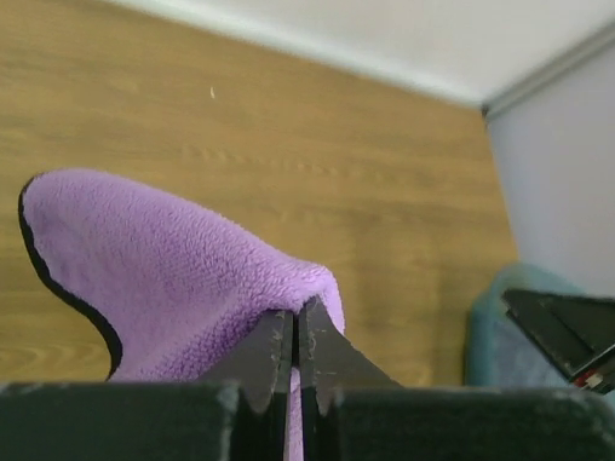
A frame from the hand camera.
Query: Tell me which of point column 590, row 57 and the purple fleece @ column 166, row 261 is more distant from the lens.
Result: point column 590, row 57
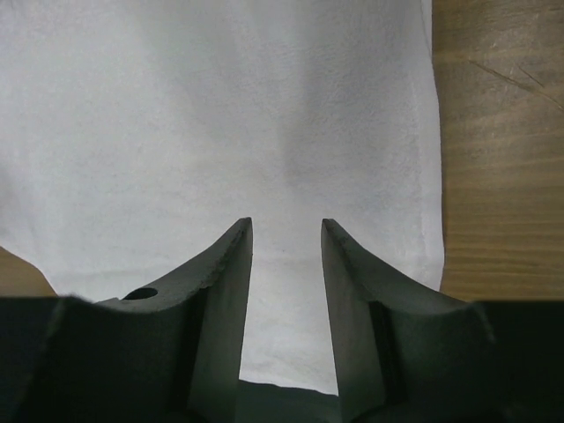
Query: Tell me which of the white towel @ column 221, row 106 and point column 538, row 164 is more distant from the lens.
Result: the white towel @ column 221, row 106
